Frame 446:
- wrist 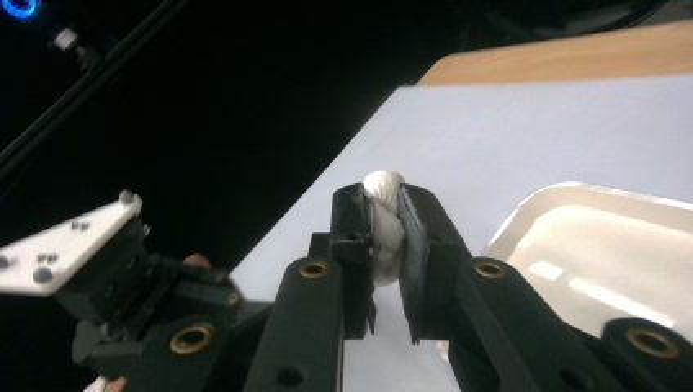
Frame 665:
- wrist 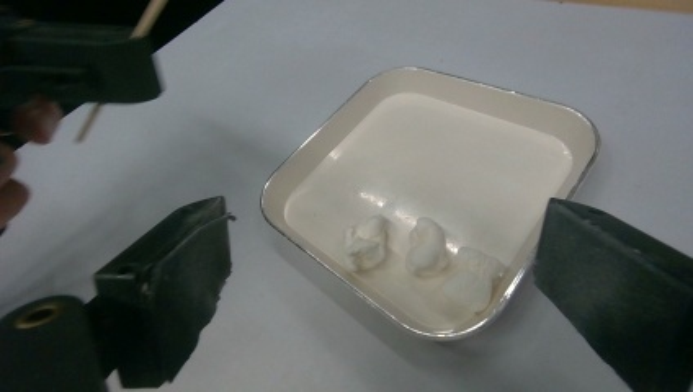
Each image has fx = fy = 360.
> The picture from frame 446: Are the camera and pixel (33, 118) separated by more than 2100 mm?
no
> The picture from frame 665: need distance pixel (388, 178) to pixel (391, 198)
16 mm
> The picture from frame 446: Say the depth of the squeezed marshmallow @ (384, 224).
97 mm
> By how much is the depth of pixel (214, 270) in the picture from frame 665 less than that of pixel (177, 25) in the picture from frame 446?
762 mm
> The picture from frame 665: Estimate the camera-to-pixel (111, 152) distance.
335 mm
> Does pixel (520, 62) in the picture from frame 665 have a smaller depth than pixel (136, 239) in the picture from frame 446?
no
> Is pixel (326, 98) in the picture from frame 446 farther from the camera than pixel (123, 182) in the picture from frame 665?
yes
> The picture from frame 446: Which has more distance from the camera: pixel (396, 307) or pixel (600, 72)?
pixel (600, 72)
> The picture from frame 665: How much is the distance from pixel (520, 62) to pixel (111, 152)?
360 mm
